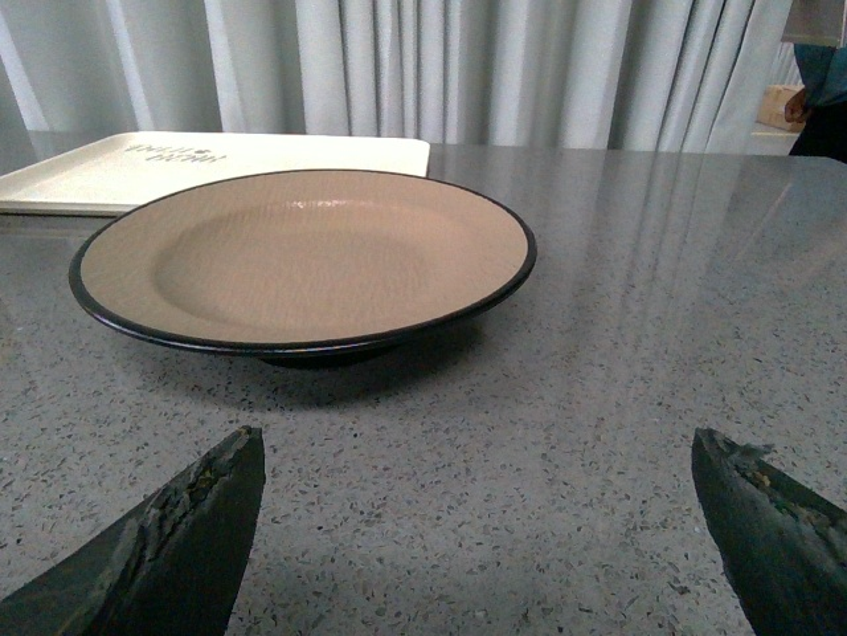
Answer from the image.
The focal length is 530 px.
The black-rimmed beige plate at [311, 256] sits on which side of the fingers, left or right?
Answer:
left
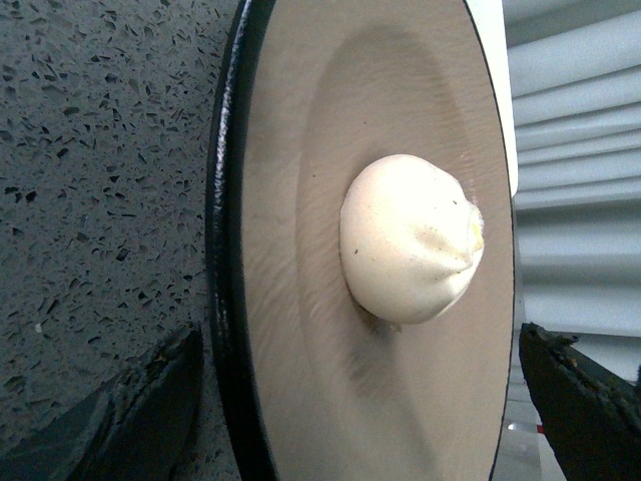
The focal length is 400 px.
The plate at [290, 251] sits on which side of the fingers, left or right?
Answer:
left
